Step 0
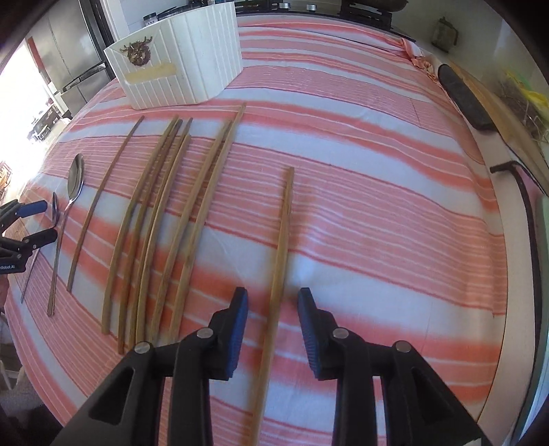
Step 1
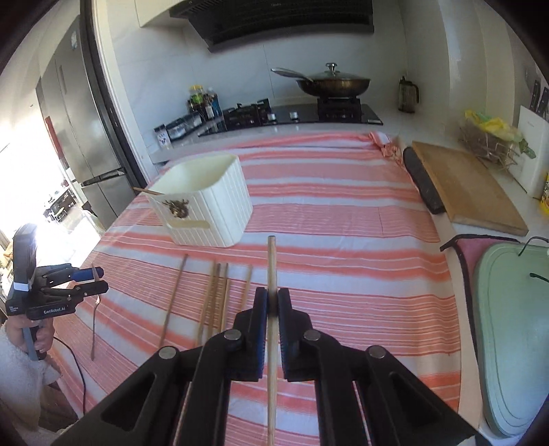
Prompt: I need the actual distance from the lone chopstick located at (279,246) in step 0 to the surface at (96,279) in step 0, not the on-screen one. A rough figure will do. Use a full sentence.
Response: The straight-line distance between the lone chopstick located at (279,246) in step 0 and the surface at (96,279) in step 0 is 16 centimeters.

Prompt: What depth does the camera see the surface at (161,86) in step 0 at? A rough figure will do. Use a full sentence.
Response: The surface at (161,86) in step 0 is at a depth of 19 centimeters.

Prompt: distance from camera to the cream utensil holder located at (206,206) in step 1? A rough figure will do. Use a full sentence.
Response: The depth of the cream utensil holder located at (206,206) in step 1 is 31 centimeters.

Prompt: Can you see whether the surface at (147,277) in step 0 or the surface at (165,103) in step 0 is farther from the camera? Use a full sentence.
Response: Of the surface at (147,277) in step 0 and the surface at (165,103) in step 0, the one farther from the camera is the surface at (165,103) in step 0.

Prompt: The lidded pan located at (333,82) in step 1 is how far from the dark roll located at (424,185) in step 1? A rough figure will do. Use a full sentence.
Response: The actual distance between the dark roll located at (424,185) in step 1 and the lidded pan located at (333,82) in step 1 is close to 53 centimeters.

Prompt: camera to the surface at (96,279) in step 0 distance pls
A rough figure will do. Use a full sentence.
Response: In camera coordinates, the surface at (96,279) in step 0 has a depth of 13 centimeters.

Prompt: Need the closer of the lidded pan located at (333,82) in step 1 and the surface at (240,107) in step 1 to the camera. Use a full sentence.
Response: Looking at the lidded pan located at (333,82) in step 1 and the surface at (240,107) in step 1, the camera sits closer to the lidded pan located at (333,82) in step 1.

